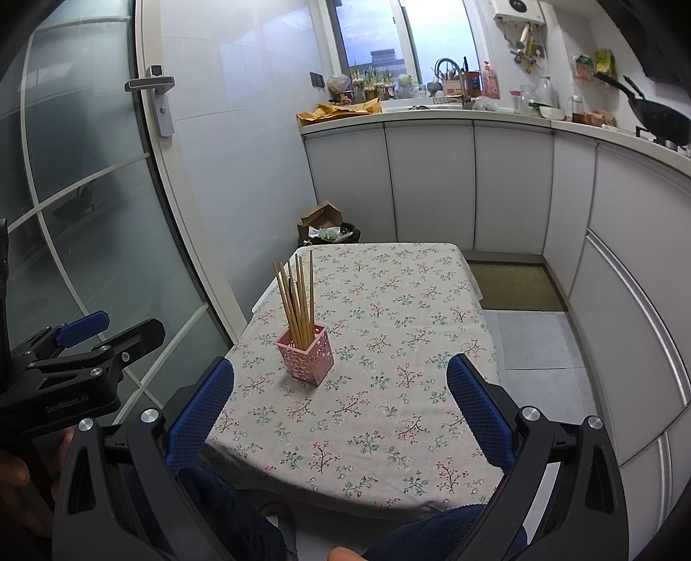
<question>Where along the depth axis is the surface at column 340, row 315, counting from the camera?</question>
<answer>~0.666 m</answer>
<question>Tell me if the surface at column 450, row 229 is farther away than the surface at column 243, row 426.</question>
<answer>yes</answer>
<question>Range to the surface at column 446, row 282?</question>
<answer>~0.703 m</answer>
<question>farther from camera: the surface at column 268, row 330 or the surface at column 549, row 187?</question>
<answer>the surface at column 549, row 187</answer>
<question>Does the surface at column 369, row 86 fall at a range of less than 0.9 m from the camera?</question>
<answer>no</answer>
